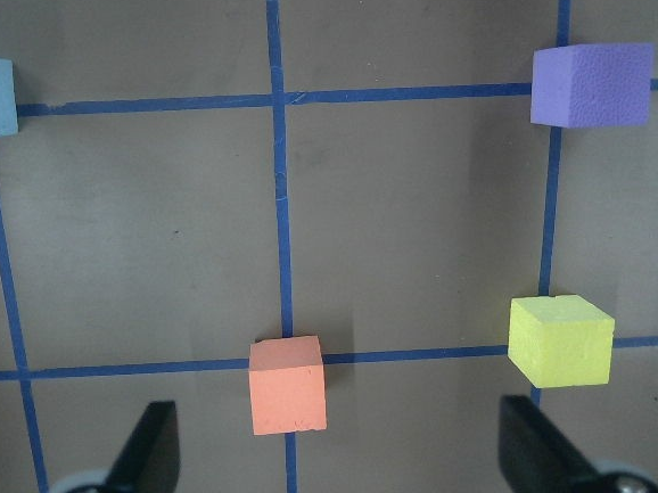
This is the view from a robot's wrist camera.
I need the distance from the fingertips to the resting block at column 585, row 85. (in cm) Tell me briefly.
Answer: Something like 33.8 cm.
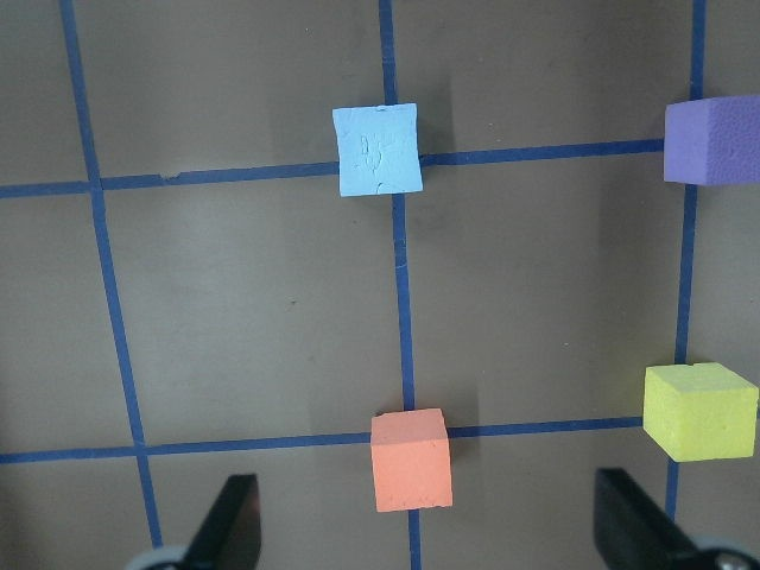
I need the distance from the fingertips to the resting block at column 701, row 406. (in cm) Tell me briefly.
Answer: Something like 35.1 cm.
